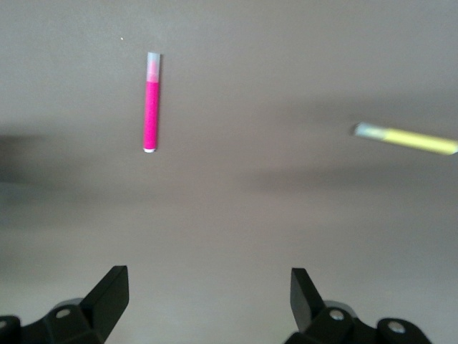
Prompt: Which way is the magenta pen from the gripper, left or right?
Response: left

Prompt: How much farther forward along the gripper's axis is the magenta pen than the fingertips in inches?
Response: 8.7

